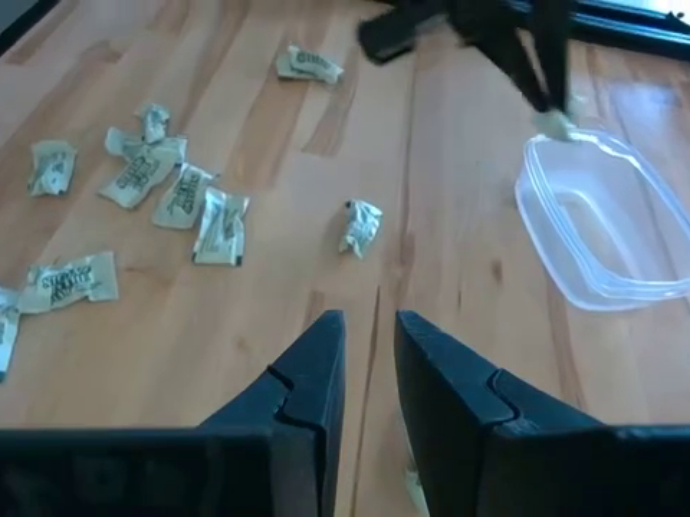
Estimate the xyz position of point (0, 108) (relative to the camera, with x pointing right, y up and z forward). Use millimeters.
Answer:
(-279, 122, 368)

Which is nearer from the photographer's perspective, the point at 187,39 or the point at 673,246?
the point at 673,246

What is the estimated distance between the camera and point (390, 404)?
0.271 metres

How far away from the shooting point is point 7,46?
415 millimetres

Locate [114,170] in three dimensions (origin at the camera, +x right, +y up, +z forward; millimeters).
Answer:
(-173, 66, 345)

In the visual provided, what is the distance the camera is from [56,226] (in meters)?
0.310

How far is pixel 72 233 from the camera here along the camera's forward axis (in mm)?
308

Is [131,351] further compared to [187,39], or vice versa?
[187,39]

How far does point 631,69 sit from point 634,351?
0.378 meters

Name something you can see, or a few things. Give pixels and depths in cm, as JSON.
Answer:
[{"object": "sachet", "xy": [557, 129], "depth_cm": 28.1}]

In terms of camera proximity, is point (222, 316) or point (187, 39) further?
point (187, 39)

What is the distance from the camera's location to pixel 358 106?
429 mm

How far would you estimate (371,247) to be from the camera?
0.335 meters

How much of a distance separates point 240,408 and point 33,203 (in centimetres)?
33.2

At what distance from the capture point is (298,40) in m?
0.482

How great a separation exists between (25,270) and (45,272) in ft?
0.065

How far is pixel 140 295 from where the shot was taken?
0.948ft
